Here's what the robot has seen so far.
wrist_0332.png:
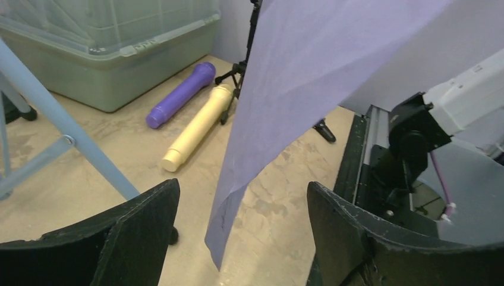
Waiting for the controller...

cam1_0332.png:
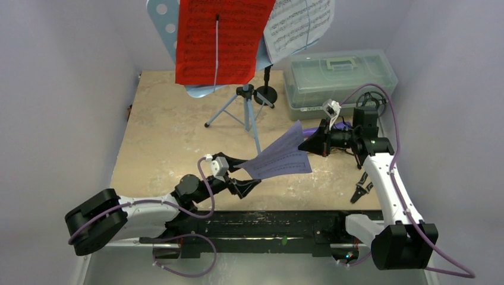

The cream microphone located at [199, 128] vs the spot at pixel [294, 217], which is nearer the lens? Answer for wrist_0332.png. the spot at pixel [294, 217]
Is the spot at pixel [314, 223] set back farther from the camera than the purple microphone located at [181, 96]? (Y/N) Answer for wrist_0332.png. N
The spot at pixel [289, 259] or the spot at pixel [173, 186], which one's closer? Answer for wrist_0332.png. the spot at pixel [173, 186]
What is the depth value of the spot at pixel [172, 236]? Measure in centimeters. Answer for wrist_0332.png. 29.2 centimetres
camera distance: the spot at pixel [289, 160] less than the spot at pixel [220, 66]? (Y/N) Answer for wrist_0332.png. Y
